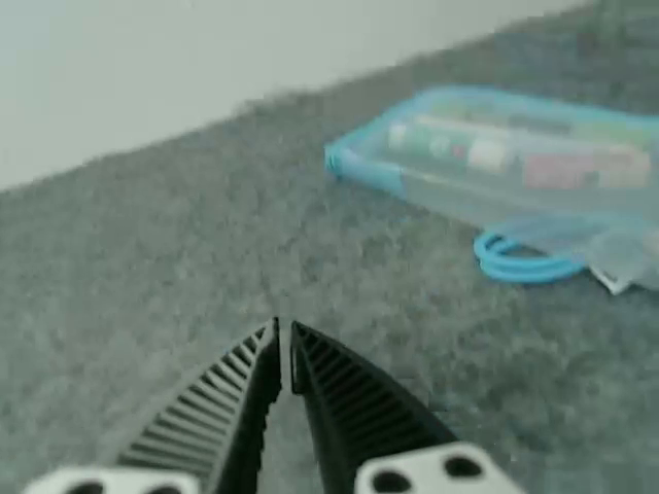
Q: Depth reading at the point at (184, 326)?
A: Roughly 270 millimetres
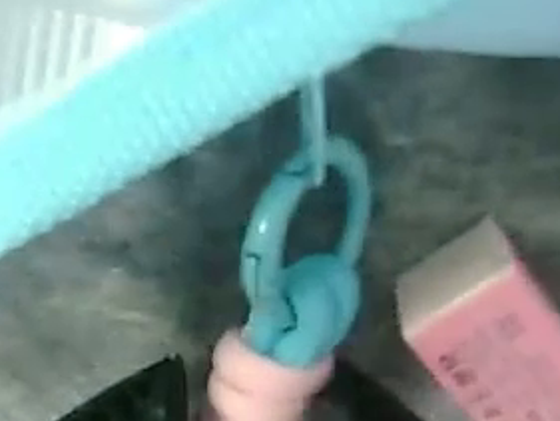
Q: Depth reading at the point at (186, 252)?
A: Roughly 118 millimetres
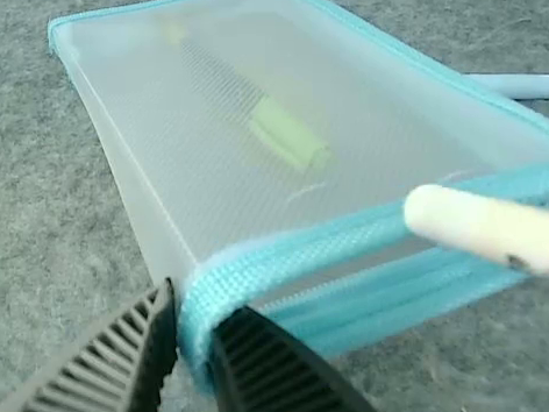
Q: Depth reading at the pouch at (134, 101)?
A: Roughly 209 millimetres
